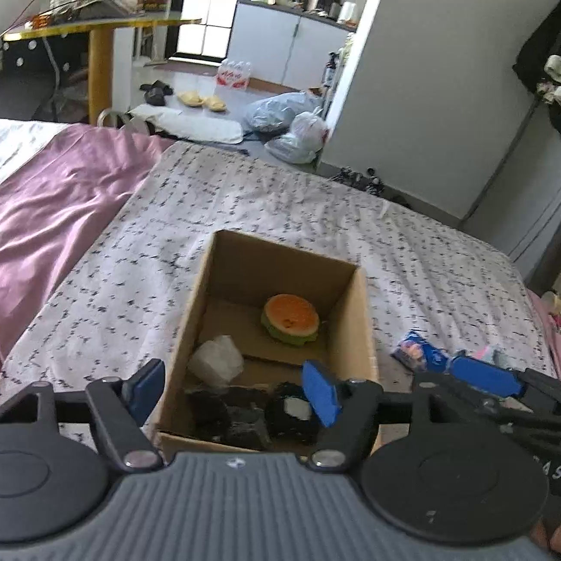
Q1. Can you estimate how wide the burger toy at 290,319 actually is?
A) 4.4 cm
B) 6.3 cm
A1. B) 6.3 cm

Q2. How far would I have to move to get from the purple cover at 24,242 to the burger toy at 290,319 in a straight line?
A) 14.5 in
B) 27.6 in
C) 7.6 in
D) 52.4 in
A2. A) 14.5 in

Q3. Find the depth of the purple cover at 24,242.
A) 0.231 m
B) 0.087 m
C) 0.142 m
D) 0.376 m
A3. D) 0.376 m

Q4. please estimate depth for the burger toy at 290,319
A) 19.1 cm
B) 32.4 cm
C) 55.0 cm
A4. B) 32.4 cm

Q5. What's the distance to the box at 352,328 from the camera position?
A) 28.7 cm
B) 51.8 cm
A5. A) 28.7 cm

